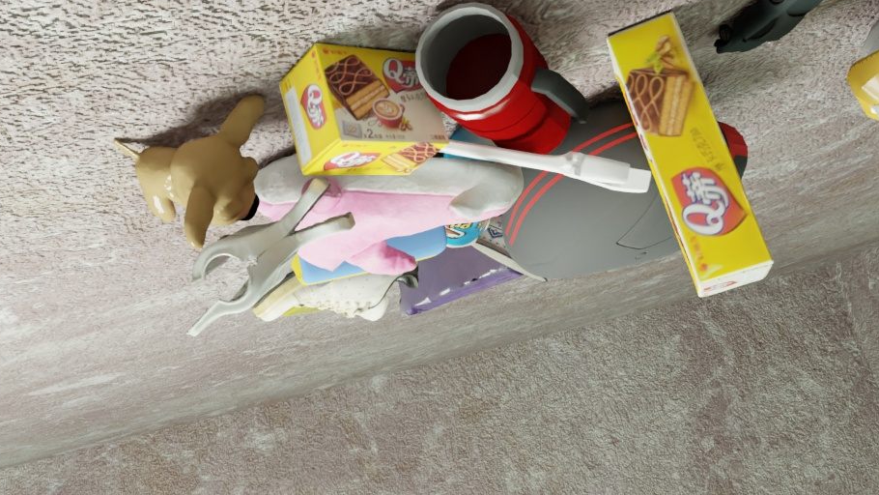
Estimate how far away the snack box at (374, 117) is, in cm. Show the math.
Edge pixels: (285, 111), (440, 112)
True size across the view ≈ 12.0 cm
Apparent size = √((440 - 285)² + (112 - 111)²) = 155 px
Focal length ≈ 890 px
Distance from the camera = focal length × true size / apparent size = 890 × 12.0 / 155 = 68.9 cm
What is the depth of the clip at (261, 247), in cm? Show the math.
Edge pixels: (187, 332), (354, 221)
True size across the view ≈ 15.6 cm
Apparent size = √((354 - 187)² + (332 - 221)²) = 201 px
Distance from the camera = focal length × true size / apparent size = 890 × 15.6 / 201 = 69.1 cm
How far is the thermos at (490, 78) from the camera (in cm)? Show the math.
Edge pixels: (433, 20), (559, 145)
True size across the view ≈ 14.2 cm
Apparent size = √((559 - 433)² + (145 - 20)²) = 177 px
Distance from the camera = focal length × true size / apparent size = 890 × 14.2 / 177 = 71.4 cm
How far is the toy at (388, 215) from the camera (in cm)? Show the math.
Edge pixels: (254, 190), (521, 193)
True size across the view ≈ 24.4 cm
Apparent size = √((521 - 254)² + (193 - 190)²) = 267 px
Distance from the camera = focal length × true size / apparent size = 890 × 24.4 / 267 = 81.3 cm
